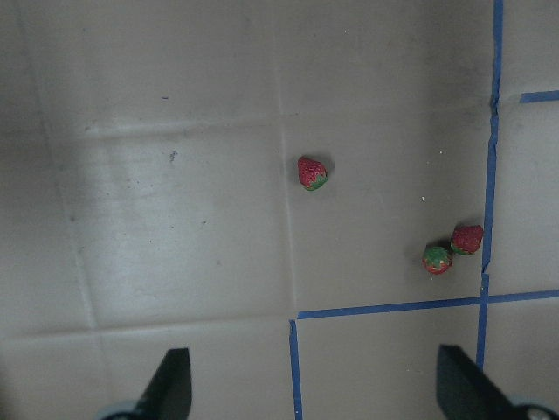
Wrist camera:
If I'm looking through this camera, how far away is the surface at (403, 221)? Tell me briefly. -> From the lens, the surface at (403, 221) is about 0.470m away.
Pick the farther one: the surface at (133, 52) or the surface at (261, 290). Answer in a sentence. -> From the camera's viewpoint, the farther of the surface at (133, 52) and the surface at (261, 290) is the surface at (261, 290).
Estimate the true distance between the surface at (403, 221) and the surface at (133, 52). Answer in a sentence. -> In the real scene, the surface at (403, 221) and the surface at (133, 52) are separated by 0.346m, point to point.
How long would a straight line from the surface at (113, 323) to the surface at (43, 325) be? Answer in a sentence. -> Measured in 3D, the distance from the surface at (113, 323) to the surface at (43, 325) is 0.087m.
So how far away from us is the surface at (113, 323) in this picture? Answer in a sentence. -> Along the camera's viewing axis, the surface at (113, 323) is 0.499m out.
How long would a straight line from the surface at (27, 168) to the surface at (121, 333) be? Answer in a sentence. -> Going straight from the surface at (27, 168) to the surface at (121, 333) covers 0.223m.
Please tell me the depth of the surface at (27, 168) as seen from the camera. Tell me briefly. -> The surface at (27, 168) appears at a camera distance of 0.446m.
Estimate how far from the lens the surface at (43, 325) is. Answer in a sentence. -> Relative to the camera, the surface at (43, 325) sits at a depth of 0.497m.
